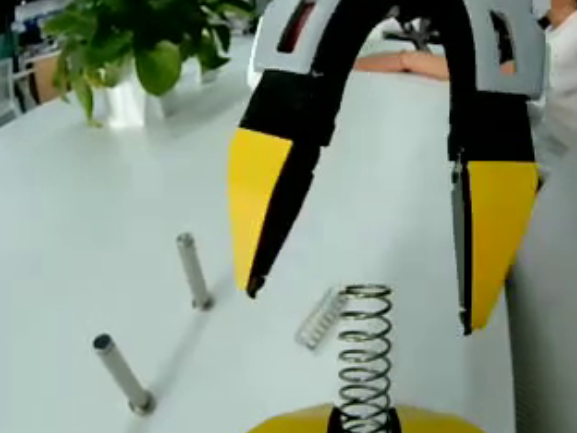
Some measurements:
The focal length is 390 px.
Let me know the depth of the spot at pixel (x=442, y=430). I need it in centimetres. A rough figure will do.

About 8 centimetres.

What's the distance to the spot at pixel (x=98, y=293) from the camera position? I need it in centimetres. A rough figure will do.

That's 29 centimetres.

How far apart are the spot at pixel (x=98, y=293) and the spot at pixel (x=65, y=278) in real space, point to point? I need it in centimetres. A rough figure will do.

That's roughly 5 centimetres.

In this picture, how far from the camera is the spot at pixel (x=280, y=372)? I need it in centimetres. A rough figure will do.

Estimated at 22 centimetres.

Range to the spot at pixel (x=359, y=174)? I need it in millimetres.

Around 433 millimetres.

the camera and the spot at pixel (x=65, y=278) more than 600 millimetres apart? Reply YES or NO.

NO

